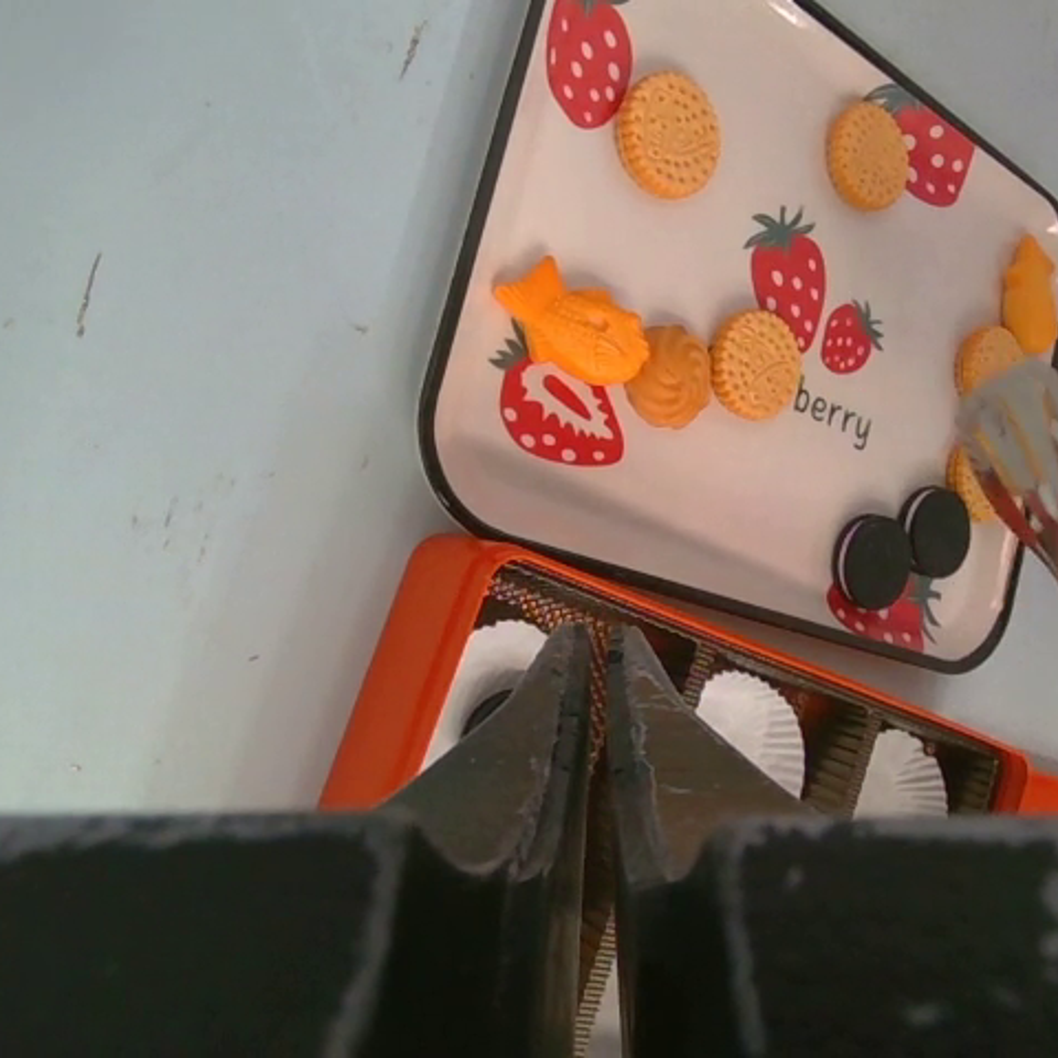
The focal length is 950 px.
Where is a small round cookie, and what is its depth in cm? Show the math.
Pixel: (668, 135)
Edges: (668, 69), (668, 199)
Apparent size = 199 - 69 = 130 px
Actual size: about 5.0 cm
Distance = focal length * actual size / apparent size = 950 * 5.0 / 130 = 36.5 cm
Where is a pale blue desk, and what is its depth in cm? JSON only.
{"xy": [1, 331], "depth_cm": 27.0}
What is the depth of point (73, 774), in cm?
28.9
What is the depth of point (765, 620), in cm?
42.3
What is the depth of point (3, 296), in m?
0.269
